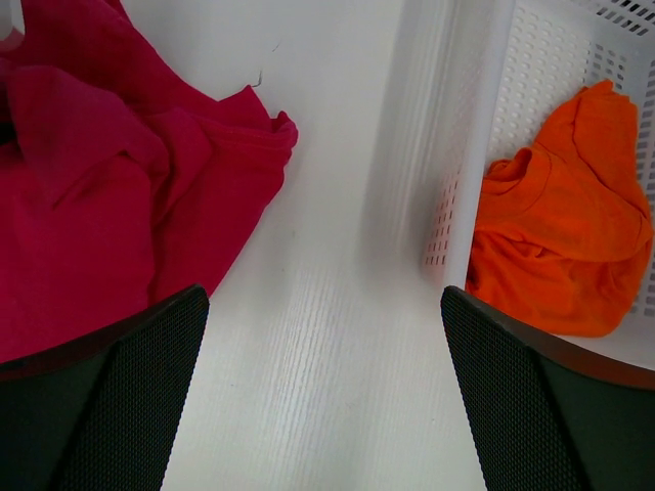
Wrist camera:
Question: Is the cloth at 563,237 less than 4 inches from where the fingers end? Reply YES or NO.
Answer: NO.

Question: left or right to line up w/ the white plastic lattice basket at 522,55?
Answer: I'm going with right.

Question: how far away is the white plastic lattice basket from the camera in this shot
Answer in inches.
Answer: 14.2 inches from the camera.

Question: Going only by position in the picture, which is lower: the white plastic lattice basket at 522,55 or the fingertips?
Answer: In the picture, the fingertips appear lower than the white plastic lattice basket at 522,55.

